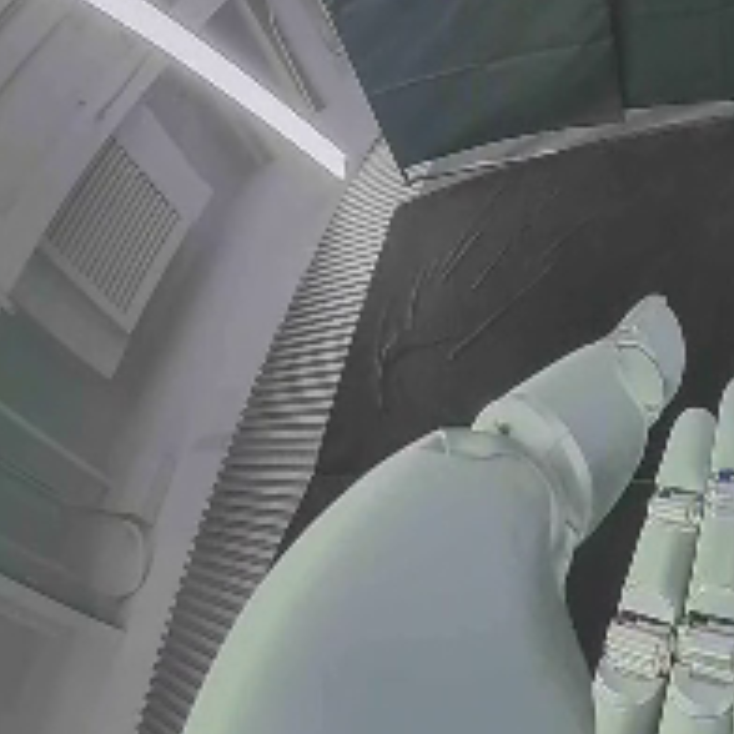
Report the point-to-point distance between the point at [117, 368] and the point at [305, 275].
Options: 1.2 ft | 2.7 ft
2.7 ft
How far off is the point at [222, 395] from whoever took this picture?
Options: 6.0 ft | 15.7 ft | 25.3 ft | 9.7 ft
6.0 ft
What's the depth to the point at [462, 290]?
Options: 4.1 ft | 2.6 ft | 6.4 ft | 10.1 ft
4.1 ft
The point at [305, 275] — depth?
Options: 13.2 ft | 6.5 ft | 26.8 ft
6.5 ft
The point at [432, 293] is how far from the camera?
Options: 4.4 ft | 7.6 ft
4.4 ft
The point at [342, 421] is how far from the camera?
Options: 4.3 ft | 19.3 ft | 2.1 ft | 9.2 ft
4.3 ft
What depth would a depth sensor at the camera report for the point at [117, 368]?
Options: 6.8 ft | 14.4 ft
6.8 ft
